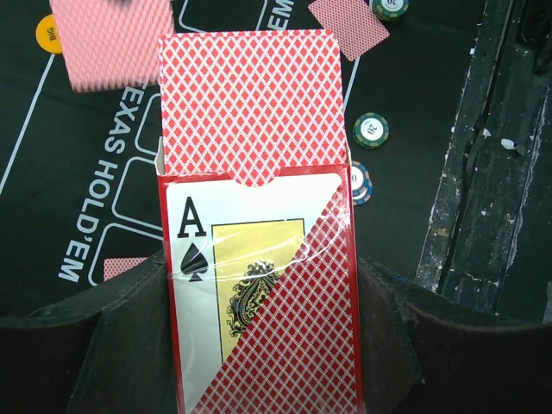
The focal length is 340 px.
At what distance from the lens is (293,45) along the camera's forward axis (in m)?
0.12

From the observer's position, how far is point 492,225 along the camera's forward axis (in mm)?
395

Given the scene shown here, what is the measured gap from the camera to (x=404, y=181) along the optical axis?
392 millimetres

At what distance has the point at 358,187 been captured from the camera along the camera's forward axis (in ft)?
1.24

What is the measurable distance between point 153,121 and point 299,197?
325 mm

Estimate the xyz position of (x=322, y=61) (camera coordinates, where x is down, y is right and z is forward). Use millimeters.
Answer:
(-52, 18, 118)

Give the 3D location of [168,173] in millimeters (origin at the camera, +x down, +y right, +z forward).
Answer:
(-12, -34, 112)

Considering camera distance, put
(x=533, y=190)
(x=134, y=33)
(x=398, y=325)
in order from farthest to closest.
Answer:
1. (x=533, y=190)
2. (x=134, y=33)
3. (x=398, y=325)

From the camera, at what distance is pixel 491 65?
0.41 meters

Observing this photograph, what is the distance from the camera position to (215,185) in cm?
11.2

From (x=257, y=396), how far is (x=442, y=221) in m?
0.35

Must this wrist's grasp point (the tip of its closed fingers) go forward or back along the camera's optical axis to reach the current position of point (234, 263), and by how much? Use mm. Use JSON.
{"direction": "back", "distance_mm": 38}

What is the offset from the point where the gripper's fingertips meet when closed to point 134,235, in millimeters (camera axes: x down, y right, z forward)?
(10, -148, 224)

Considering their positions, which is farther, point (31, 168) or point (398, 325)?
point (31, 168)

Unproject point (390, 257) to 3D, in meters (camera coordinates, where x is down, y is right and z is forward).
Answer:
(0.054, 0.137, 0.382)

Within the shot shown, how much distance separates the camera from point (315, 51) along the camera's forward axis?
0.12 metres

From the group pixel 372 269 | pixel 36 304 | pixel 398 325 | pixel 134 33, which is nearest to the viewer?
pixel 398 325

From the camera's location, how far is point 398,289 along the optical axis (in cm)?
9.0

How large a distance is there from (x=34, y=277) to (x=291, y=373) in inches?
15.74

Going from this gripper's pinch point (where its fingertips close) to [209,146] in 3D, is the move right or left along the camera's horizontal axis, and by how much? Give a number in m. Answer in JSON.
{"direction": "left", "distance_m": 0.018}

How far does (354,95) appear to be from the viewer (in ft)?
1.31

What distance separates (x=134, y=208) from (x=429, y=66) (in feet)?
1.27

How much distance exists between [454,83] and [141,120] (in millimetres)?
377

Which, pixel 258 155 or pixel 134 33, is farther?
pixel 134 33

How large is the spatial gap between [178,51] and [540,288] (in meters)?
0.46

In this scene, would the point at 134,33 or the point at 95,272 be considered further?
the point at 95,272

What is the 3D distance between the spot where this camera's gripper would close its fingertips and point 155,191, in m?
0.27
